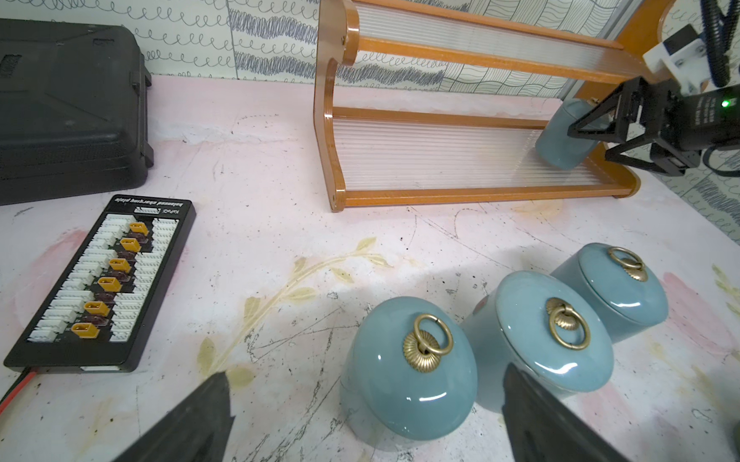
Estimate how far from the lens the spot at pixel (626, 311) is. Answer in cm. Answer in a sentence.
The spot at pixel (626, 311) sits 22.7 cm from the camera.
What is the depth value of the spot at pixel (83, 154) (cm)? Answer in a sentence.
Measured from the camera, the spot at pixel (83, 154) is 24.5 cm away.
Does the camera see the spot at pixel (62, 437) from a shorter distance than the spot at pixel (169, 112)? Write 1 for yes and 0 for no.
1
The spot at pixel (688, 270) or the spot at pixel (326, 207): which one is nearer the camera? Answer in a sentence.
From the camera's viewpoint, the closer of the spot at pixel (688, 270) and the spot at pixel (326, 207) is the spot at pixel (326, 207).
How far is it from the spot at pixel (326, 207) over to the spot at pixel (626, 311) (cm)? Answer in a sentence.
Between the spot at pixel (326, 207) and the spot at pixel (626, 311), the distance is 28.9 cm.
